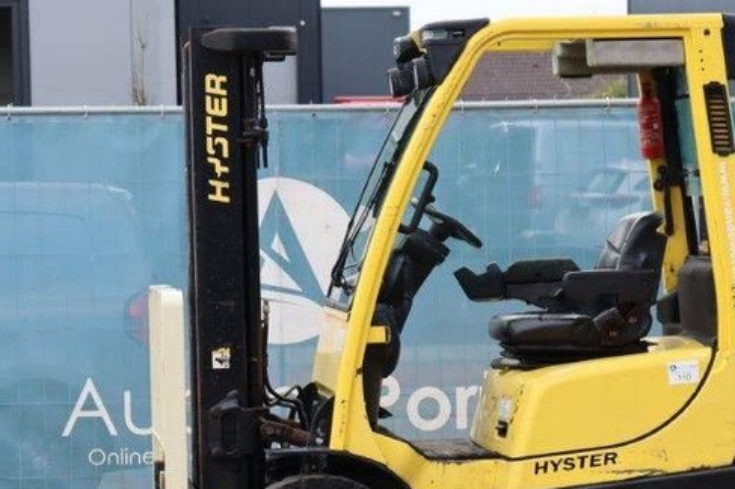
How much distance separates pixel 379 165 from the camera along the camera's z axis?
897 centimetres

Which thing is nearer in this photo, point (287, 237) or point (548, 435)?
point (548, 435)

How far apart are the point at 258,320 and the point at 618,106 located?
8.67 feet

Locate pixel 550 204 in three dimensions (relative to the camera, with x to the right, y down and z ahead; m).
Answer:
(0.92, -0.20, 10.74)

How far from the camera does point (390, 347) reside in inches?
337

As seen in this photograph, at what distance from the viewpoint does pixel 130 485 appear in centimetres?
1061

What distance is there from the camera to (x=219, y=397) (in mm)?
8758

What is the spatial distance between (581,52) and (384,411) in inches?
66.0

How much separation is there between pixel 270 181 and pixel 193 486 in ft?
7.36

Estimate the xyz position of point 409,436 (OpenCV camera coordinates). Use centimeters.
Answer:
(20, 91, 1004)

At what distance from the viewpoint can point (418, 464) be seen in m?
8.63

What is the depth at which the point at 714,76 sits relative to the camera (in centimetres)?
864

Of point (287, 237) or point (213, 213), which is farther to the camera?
point (287, 237)

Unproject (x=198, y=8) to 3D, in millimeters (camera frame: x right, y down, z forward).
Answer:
(-3028, -4230, 38549)

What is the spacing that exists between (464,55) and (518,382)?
134 cm

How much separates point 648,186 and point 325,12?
158 feet

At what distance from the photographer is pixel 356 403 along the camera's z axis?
335 inches

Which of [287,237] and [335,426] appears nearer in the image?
[335,426]

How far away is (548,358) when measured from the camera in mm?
8739

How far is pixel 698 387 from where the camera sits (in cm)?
849

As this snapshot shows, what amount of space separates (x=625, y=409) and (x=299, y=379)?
264cm
